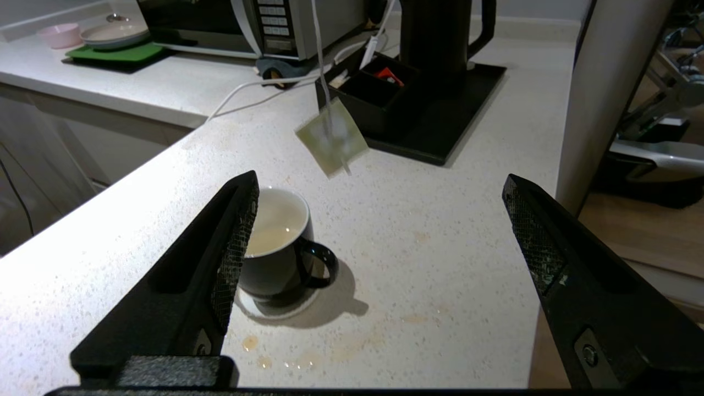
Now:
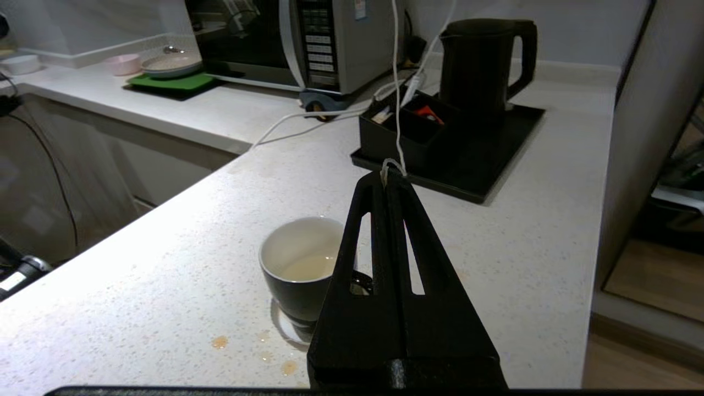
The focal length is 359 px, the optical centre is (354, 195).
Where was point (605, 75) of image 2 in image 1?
[565, 30]
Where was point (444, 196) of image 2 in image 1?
[406, 160]
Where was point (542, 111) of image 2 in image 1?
[503, 69]
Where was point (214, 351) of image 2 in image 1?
hidden
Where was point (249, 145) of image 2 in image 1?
[205, 118]
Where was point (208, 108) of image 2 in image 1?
[159, 81]
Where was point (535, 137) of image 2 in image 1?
[497, 96]
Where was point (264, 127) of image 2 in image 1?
[220, 98]
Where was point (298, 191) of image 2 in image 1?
[257, 163]
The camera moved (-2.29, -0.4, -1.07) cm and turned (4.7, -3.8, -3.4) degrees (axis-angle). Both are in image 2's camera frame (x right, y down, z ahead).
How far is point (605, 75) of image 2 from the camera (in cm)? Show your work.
Same point in image 1: (565, 30)
Lens distortion: small
With the camera's turn undone = (565, 30) rotated by (-4.7, 3.8, 3.4) degrees = (600, 72)
Shift in x = 600 − 605 = -5 px, too small to triangulate
Depth ≈ 86.1 cm
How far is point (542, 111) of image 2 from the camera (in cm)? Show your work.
Same point in image 1: (503, 69)
Lens distortion: small
With the camera's turn undone = (503, 69) rotated by (-4.7, 3.8, 3.4) degrees = (534, 108)
Shift in x = 534 − 542 = -8 px, too small to triangulate
Depth ≈ 72.1 cm
